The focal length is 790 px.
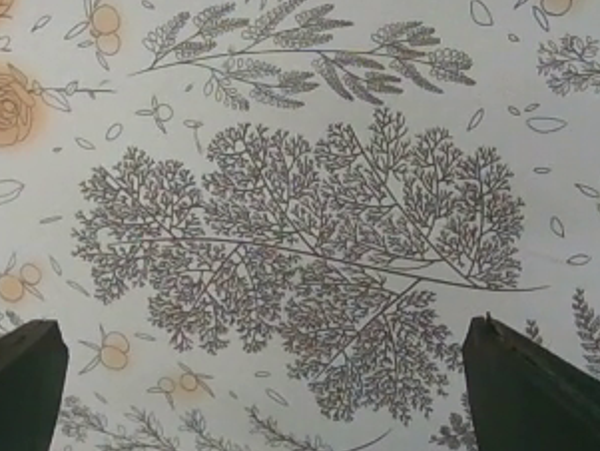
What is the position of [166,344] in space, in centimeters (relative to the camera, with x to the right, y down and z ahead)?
(-4.9, 4.3, 28.4)

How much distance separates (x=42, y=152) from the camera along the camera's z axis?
278 millimetres

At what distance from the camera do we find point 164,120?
0.267m

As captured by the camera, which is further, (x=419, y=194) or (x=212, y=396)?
(x=212, y=396)

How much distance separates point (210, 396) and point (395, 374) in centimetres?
6.8

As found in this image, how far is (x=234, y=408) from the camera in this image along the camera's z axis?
284mm

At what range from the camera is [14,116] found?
0.911 ft

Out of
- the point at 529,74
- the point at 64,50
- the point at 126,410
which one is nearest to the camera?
the point at 529,74

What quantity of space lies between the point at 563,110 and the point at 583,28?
0.080ft

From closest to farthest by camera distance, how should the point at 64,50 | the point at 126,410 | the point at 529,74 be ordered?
the point at 529,74, the point at 64,50, the point at 126,410

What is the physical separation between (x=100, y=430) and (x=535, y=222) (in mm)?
177

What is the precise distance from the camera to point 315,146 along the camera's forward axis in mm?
258

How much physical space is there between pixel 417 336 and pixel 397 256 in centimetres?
2.8

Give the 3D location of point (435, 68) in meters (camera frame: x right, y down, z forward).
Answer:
(0.042, -0.048, 0.245)

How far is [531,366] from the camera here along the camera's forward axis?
0.379 feet

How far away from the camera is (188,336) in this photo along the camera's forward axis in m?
0.281

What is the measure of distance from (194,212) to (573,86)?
0.128 m

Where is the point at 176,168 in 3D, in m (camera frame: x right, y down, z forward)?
(-0.043, -0.019, 0.269)

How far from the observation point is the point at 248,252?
27.0 centimetres

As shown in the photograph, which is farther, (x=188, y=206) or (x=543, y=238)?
(x=188, y=206)

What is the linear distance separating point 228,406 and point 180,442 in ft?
0.083

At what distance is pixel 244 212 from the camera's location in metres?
0.267
